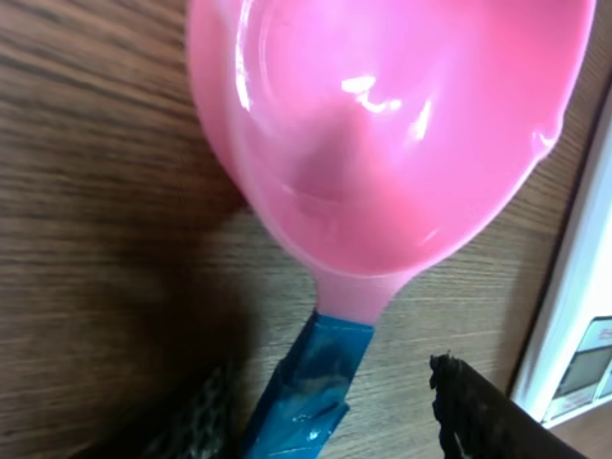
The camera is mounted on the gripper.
Give me the depth of point (156, 306). [m] Roughly is fine. Format: JSON
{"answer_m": 0.09}
Estimate the real-world distance between point (520, 282) and point (51, 292). [m] Roughly is fine. Format: JSON
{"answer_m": 0.16}
Please tell me the depth of point (47, 328) as seen from the camera. [m] Roughly is fine. Format: JSON
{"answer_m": 0.08}
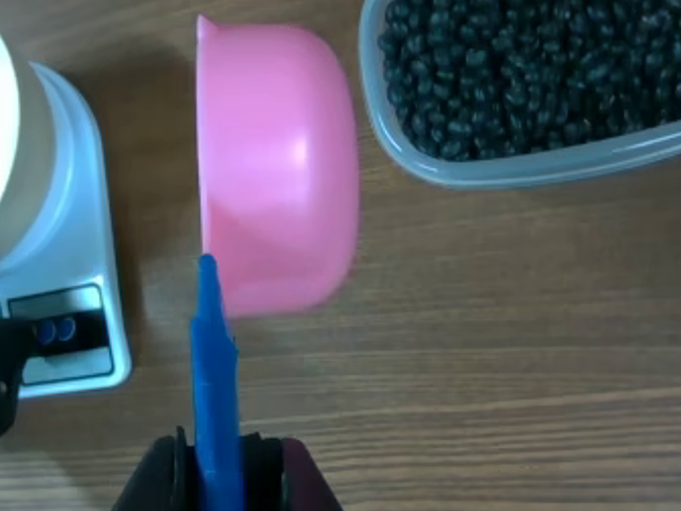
Give me the depth of point (49, 242). [m] Roughly is fine. Format: JSON
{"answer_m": 0.38}
Estimate the real-world distance between point (645, 461) and point (163, 366). [m] Roughly is fine. Format: JSON
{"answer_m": 0.25}
Please tell me the depth of point (163, 366) as seen from the camera. [m] Roughly is fine. Format: JSON
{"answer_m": 0.39}
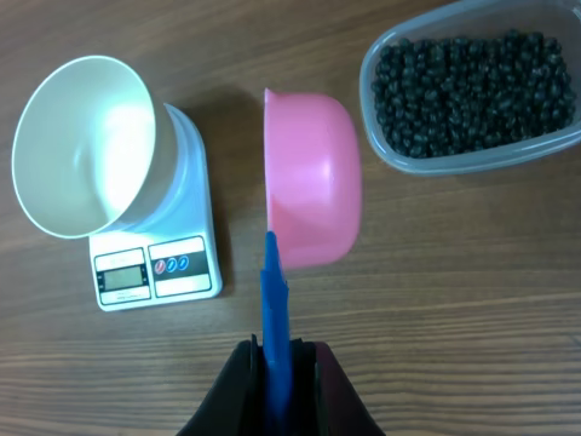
Give me the depth of point (488, 399). [m] Roughly is fine. Format: JSON
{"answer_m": 0.31}
Estimate the real-world distance between point (488, 399) and point (542, 321). [m] Roughly is fine. Format: JSON
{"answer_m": 0.08}
Please tell me the depth of point (29, 411) as seen from the camera. [m] Roughly is fine. Format: JSON
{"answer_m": 0.47}
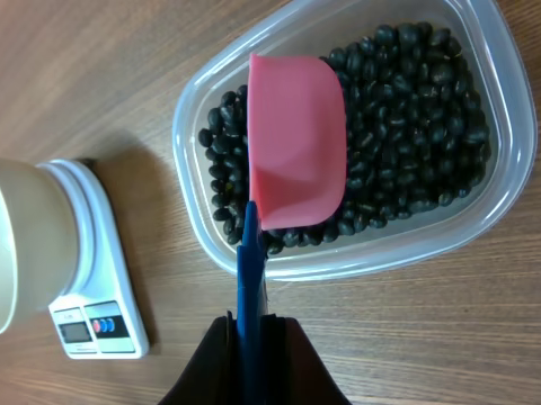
Give me the depth of point (147, 135). [m] Roughly is fine. Format: JSON
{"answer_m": 0.33}
Estimate the real-world distance between point (294, 349) and point (231, 46). [m] Roughly is fine. Format: JSON
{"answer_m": 0.15}
Please tell me the depth of point (275, 138) as seen from the camera. [m] Roughly is fine. Format: JSON
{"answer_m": 0.13}
